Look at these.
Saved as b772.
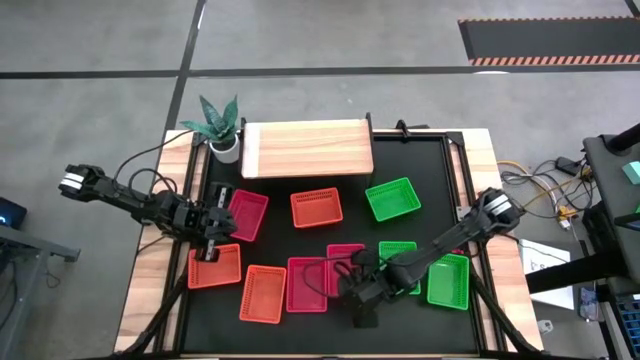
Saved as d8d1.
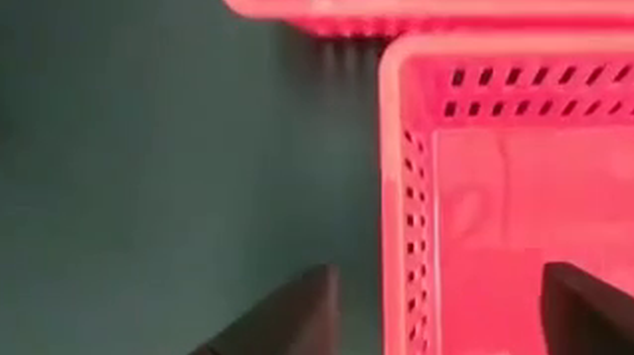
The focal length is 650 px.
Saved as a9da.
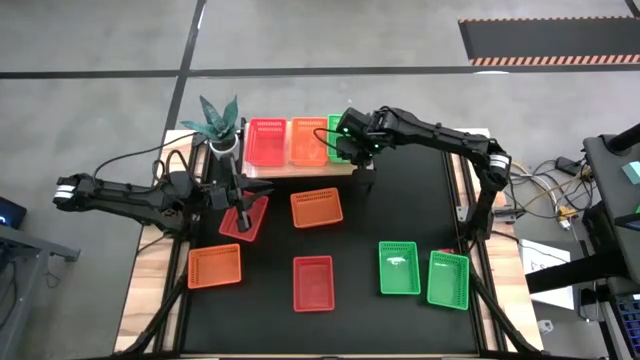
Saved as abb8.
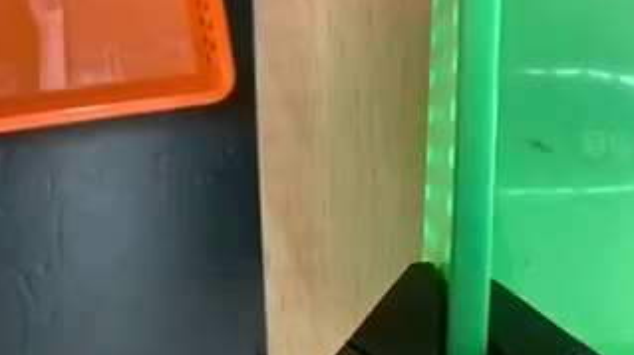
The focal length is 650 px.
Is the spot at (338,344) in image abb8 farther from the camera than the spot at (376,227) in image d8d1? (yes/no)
no
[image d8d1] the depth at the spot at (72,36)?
about 21.6 centimetres
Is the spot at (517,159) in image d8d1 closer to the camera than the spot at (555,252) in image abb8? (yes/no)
no
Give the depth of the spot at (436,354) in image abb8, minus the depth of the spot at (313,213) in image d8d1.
-13.0 centimetres
